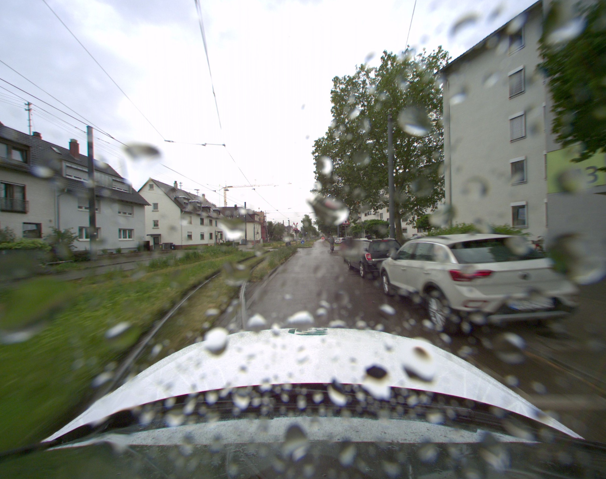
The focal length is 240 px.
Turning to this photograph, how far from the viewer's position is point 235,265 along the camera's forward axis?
13606mm

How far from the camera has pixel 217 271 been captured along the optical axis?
11598 millimetres

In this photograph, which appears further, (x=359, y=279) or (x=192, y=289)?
(x=359, y=279)

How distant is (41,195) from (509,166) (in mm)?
33713

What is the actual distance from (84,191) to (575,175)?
3408 centimetres

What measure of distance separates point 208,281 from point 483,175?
1835 centimetres

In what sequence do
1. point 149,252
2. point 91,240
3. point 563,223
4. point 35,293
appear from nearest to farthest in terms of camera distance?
point 35,293, point 563,223, point 91,240, point 149,252

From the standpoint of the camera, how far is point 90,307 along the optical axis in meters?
4.62

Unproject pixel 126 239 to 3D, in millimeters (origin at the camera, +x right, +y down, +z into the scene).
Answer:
(-20332, 44, 27700)

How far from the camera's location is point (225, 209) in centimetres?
7619

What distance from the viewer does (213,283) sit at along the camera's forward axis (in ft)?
26.7

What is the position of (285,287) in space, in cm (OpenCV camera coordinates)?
(-56, 146, 743)

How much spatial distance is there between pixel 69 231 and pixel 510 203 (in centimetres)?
3200

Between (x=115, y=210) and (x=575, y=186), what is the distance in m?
36.0

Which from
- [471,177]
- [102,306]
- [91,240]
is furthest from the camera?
[91,240]

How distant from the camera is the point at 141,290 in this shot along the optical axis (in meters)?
6.25

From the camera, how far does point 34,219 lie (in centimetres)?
1844

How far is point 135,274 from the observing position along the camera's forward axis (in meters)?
11.7

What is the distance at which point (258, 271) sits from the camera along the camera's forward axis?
422 inches

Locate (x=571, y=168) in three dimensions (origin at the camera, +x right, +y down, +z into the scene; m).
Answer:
(12.32, -3.21, 10.89)

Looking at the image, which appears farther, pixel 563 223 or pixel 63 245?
pixel 63 245

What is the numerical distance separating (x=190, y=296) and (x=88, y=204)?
24.7m

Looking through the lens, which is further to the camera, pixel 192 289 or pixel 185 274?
pixel 185 274
